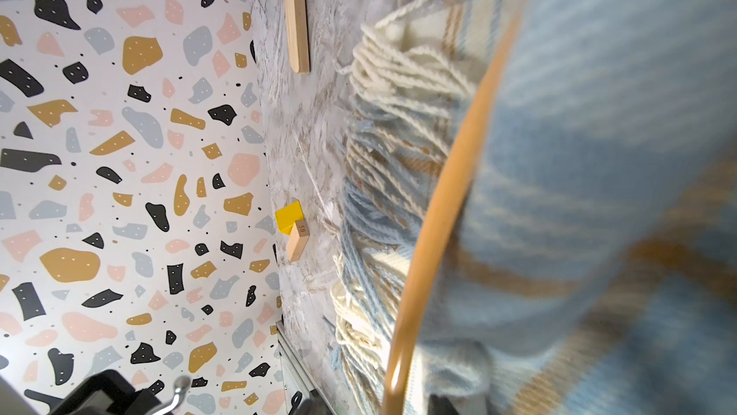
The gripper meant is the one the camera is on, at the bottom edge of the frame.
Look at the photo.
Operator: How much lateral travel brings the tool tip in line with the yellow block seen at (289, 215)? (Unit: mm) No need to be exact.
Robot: About 126 millimetres to the left, I think.
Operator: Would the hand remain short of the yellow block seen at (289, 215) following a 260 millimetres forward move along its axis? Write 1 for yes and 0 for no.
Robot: 1
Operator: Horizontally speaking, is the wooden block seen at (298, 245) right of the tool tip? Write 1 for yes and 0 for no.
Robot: 0
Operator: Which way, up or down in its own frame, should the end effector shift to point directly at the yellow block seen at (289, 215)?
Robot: In gripper coordinates, pointing straight at the yellow block seen at (289, 215) requires the gripper to move down.
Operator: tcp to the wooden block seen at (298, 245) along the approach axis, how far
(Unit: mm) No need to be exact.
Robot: Estimated 307 millimetres.
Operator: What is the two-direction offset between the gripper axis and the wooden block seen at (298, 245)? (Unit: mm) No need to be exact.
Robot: It's 113 millimetres to the left and 99 millimetres down in the gripper's frame.
